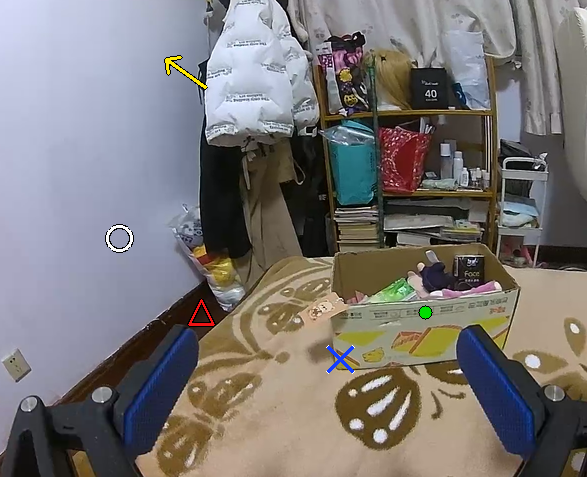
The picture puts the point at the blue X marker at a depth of 37.8 cm.
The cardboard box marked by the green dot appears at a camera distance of 32.8 cm.
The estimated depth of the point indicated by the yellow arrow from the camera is 111.1 cm.
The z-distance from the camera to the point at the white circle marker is 104.3 cm.
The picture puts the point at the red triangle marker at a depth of 140.9 cm.
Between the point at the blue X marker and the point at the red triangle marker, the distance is 116.6 cm.
